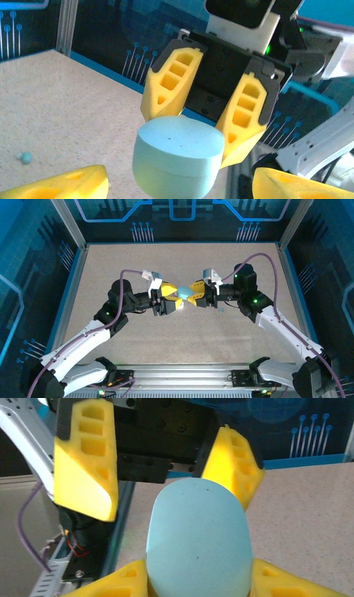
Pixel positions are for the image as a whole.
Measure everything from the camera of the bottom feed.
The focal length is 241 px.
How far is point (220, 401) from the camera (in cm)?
69.2
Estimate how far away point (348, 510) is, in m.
0.56
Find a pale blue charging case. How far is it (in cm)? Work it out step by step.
Pixel: (199, 548)
Opposite edges: (145, 552), (251, 552)
Apparent size = 251 − 145 = 106 px
True size ≈ 3.9 cm
Distance = focal length × true size / apparent size = 241 × 3.9 / 106 = 8.9 cm
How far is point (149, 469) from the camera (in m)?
0.18
